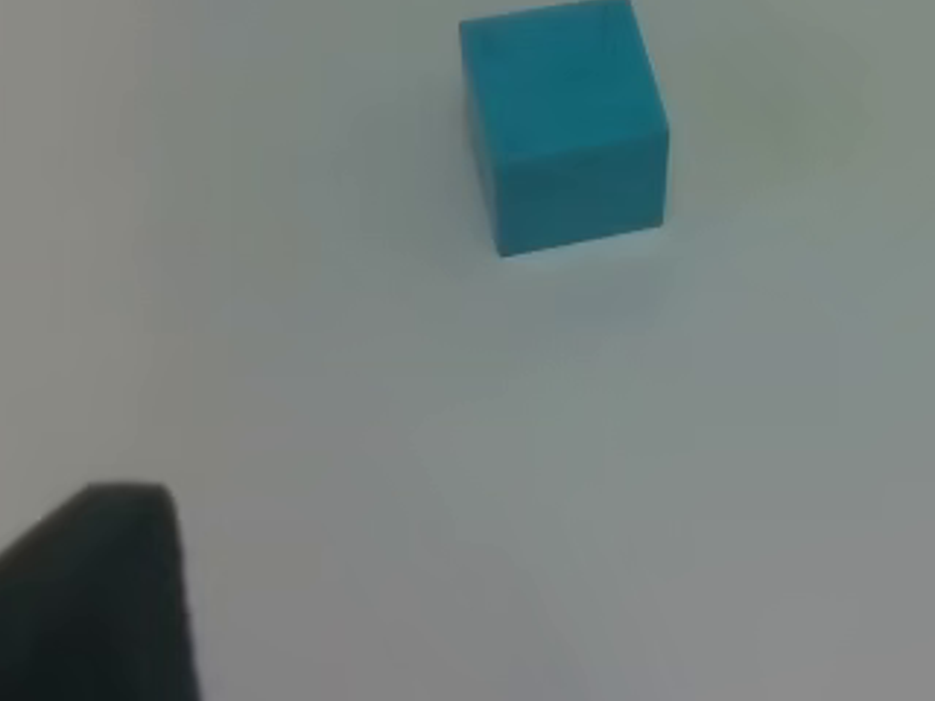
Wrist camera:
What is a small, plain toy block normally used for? It is normally used for stacking and building in play.
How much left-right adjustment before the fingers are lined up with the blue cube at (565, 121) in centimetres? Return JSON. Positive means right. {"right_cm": -3.3}
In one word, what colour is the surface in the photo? Grey
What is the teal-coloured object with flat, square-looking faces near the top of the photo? It is a plain cube-shaped block.
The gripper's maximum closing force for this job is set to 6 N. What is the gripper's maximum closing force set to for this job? 6 N
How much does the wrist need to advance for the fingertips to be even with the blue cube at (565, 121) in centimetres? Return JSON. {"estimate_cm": 24.1}
